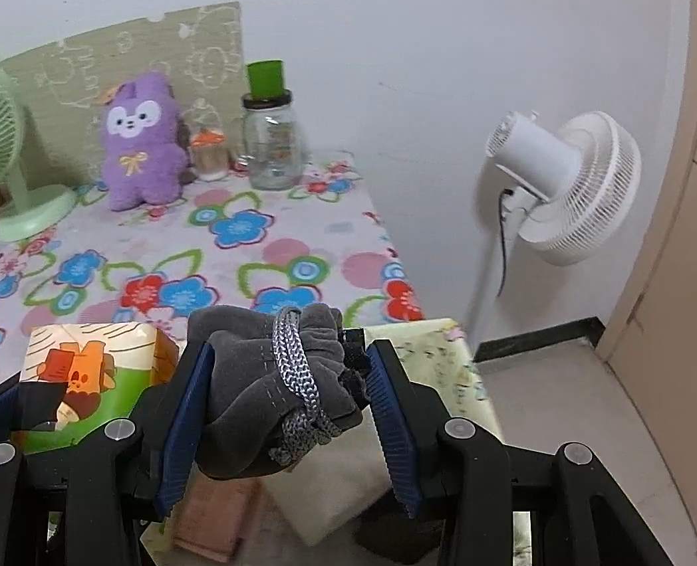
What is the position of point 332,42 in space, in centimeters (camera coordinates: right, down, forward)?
(-1.5, -39.9, 59.9)

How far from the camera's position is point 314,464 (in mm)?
209

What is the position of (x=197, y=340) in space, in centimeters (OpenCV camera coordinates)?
(-4.3, 1.7, 11.3)

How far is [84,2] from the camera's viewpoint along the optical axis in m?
0.452

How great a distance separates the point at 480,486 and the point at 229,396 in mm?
69

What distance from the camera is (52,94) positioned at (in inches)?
21.02

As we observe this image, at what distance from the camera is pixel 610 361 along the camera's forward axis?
1.184 metres

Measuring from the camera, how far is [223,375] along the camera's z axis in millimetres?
107

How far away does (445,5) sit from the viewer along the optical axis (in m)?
0.582

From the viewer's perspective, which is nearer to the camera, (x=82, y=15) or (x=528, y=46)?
(x=82, y=15)

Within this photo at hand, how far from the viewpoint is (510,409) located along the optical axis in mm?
1133

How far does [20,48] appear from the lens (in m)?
0.460

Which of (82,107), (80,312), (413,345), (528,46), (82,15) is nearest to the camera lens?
(413,345)

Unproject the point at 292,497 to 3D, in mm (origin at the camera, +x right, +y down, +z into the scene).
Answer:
(-27, 118, 202)

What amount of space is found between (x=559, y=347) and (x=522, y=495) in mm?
1431

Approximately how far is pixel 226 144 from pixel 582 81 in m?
0.755

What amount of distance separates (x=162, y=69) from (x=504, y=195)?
2.066 ft

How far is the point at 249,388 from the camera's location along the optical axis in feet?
0.340

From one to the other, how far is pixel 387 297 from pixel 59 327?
327mm

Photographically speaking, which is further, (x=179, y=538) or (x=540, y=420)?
(x=540, y=420)

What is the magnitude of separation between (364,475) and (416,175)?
2.190 feet

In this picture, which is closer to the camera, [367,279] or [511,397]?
[367,279]

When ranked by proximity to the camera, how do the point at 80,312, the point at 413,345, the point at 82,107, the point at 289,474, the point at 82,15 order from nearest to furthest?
1. the point at 289,474
2. the point at 413,345
3. the point at 80,312
4. the point at 82,15
5. the point at 82,107
